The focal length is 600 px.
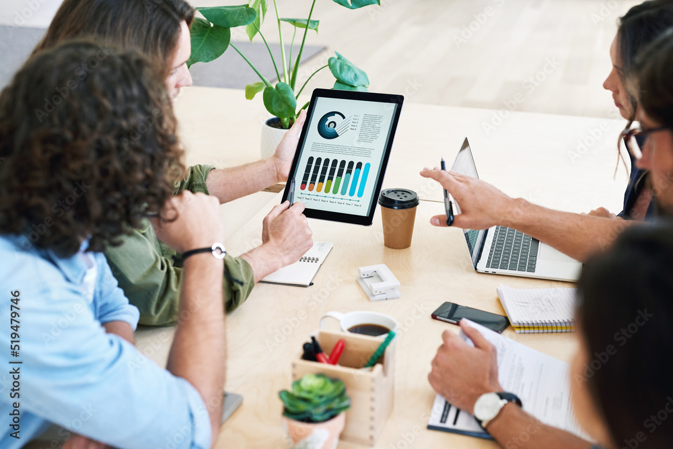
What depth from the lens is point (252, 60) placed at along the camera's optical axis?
536 centimetres

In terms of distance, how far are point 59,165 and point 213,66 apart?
4727 mm

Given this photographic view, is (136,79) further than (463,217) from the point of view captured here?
No

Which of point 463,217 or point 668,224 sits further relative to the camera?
point 463,217

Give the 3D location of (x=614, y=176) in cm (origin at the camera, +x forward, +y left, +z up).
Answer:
(192, -89, 16)

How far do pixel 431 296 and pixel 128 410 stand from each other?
0.70 metres

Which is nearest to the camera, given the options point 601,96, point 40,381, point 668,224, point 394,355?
point 668,224

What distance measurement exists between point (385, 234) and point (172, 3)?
761mm

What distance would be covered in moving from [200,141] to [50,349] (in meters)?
1.71

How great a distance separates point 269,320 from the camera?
1.21 meters

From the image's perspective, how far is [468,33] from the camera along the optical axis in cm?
659

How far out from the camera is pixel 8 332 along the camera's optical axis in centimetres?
75

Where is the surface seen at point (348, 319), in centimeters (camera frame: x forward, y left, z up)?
(103, -2, -16)

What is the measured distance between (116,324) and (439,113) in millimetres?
1894

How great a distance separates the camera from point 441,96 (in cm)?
466

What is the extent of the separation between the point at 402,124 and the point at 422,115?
0.56 ft

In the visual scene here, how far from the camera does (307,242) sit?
1411 mm

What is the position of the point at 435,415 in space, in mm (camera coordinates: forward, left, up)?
(945, -155, -300)

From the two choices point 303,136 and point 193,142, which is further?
point 193,142

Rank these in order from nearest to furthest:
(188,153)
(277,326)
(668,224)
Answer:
(668,224), (277,326), (188,153)

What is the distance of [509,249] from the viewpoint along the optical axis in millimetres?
1456

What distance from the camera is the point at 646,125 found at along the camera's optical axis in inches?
41.2

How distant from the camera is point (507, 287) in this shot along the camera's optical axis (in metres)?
1.28
